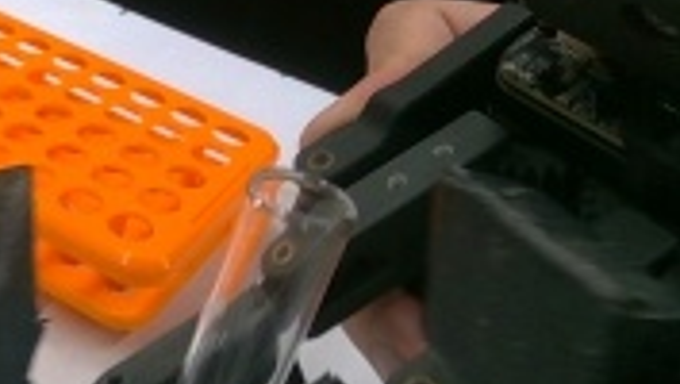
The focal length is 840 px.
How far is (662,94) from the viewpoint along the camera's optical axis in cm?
14.0

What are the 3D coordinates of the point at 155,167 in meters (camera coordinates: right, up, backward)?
(-0.077, 0.010, -0.340)

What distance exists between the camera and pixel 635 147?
13.6 cm

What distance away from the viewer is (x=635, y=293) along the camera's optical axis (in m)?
0.08

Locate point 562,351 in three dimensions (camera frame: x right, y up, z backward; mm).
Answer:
(20, -15, -83)

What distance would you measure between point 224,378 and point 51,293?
8.69 inches

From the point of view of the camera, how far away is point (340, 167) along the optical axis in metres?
0.15

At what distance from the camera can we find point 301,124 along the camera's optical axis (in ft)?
1.62

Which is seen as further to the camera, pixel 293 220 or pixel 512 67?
pixel 512 67

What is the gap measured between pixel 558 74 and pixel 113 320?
0.693ft

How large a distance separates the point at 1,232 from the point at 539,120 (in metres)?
0.10

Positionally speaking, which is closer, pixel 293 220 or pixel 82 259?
pixel 293 220

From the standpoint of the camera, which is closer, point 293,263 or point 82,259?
point 293,263

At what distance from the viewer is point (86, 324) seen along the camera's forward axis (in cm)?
32.3

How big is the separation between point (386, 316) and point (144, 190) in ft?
0.63

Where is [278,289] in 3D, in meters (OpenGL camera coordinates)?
(-0.008, -0.013, -0.110)

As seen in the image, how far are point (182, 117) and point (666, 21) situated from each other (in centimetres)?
29.2

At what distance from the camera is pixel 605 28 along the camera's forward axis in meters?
0.13

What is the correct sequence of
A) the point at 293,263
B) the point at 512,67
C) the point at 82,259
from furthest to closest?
the point at 82,259 → the point at 512,67 → the point at 293,263

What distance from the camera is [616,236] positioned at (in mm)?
137

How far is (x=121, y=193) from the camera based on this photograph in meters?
0.32

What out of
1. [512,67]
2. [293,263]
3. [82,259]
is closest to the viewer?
[293,263]

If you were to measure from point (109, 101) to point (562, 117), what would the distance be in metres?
0.27
